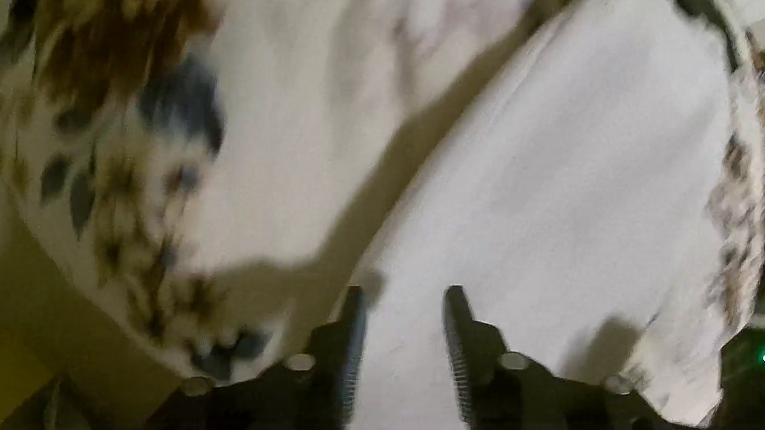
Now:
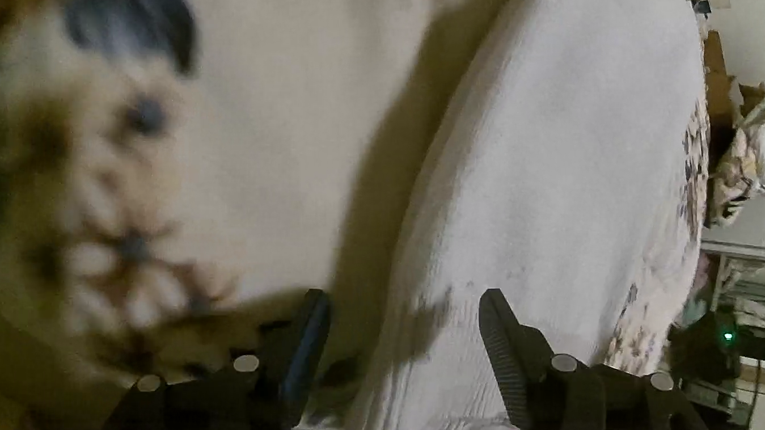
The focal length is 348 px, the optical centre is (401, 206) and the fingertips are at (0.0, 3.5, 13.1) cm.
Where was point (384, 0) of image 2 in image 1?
[354, 110]
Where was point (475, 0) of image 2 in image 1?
[440, 104]
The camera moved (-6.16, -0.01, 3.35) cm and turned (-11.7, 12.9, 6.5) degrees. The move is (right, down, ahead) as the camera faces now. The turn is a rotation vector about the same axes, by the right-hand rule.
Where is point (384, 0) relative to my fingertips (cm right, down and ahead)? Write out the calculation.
Match in image 1: (354, 110)
Lens distortion: large, but it mostly cancels out here
With the camera's turn undone = (354, 110) rotated by (11.7, -12.9, -6.5) degrees = (245, 30)
Parallax in x = 245 - 384 = -139 px
Pixels from centre = 245 - 401 = -156 px
Depth = (focal length · move right - pixels from centre · move ahead) / parallax = (348 · (-6.16) - (-156) · 3.35) / (-139) = (-2143.68 - (-522.6)) / (-139) = -1621.08 / (-139) = 11.7 cm
Right of the camera ≈ -0.6 cm
Down from the camera ≈ -7.9 cm
From the fingertips = (right, down, depth) - fingertips = (-0.6, -7.9, 11.7) - (0.0, 3.5, 13.1) = (-0.6, -11.4, -1.4) cm
Would closing now pinch that exact spot? no
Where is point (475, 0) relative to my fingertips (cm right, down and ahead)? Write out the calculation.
Match in image 1: (440, 104)
Lens distortion: too large to triangulate
Estimated depth ≈ 13.5 cm
Right of the camera ≈ 3.3 cm
Down from the camera ≈ -9.2 cm
From the fingertips = (right, down, depth) - fingertips = (3.3, -9.2, 13.5) - (0.0, 3.5, 13.1) = (3.3, -12.7, 0.4) cm
Would closing now pinch that exact spot? no
